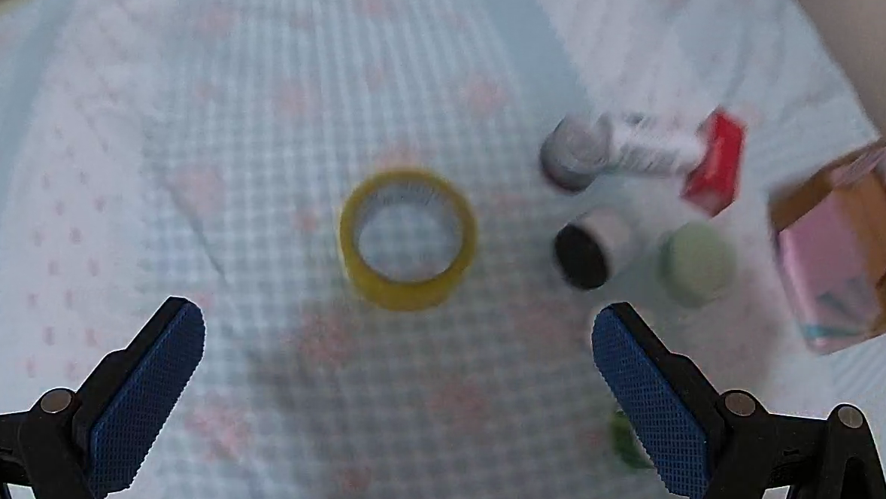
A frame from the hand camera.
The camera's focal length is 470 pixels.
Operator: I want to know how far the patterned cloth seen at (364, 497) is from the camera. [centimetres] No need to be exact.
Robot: 25 centimetres
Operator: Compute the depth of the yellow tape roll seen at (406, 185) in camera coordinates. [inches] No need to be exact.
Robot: 14 inches
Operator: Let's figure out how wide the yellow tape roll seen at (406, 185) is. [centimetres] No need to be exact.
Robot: 10 centimetres
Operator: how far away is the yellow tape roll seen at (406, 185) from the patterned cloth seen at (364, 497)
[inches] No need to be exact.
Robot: 9 inches
